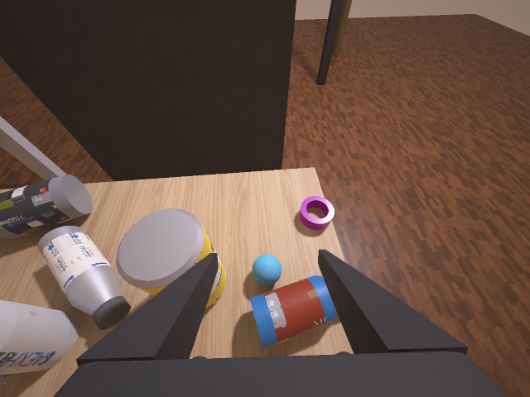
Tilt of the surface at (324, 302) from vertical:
73°
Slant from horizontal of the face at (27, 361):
90°
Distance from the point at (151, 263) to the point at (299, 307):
13.8 cm
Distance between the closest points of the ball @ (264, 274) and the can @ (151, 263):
3.3 cm
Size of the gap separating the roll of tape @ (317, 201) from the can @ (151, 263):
12.6 cm
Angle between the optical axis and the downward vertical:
36°
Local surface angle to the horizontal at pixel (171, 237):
0°
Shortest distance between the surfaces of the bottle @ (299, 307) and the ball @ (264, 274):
0.8 cm
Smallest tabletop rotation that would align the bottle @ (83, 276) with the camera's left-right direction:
40°
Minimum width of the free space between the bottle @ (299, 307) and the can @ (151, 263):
3.5 cm
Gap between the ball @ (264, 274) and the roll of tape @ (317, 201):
7.1 cm
